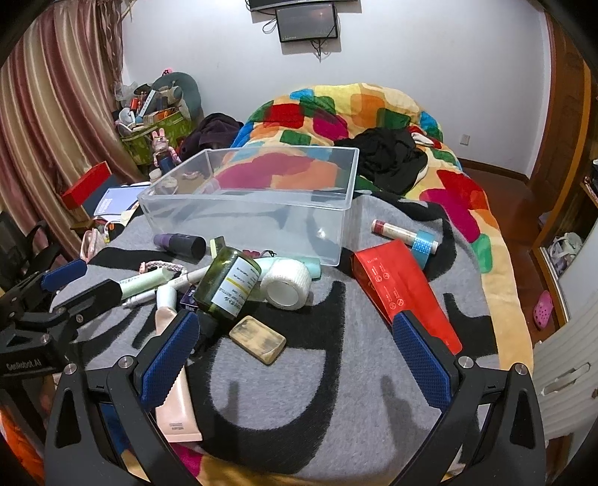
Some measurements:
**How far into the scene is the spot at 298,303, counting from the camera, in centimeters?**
18.2

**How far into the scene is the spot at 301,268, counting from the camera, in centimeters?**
18.3

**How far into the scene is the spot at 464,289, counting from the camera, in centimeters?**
18.6

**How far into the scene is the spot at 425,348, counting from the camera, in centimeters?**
7.2

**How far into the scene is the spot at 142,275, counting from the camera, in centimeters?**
20.4

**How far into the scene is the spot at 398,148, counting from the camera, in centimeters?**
63.0

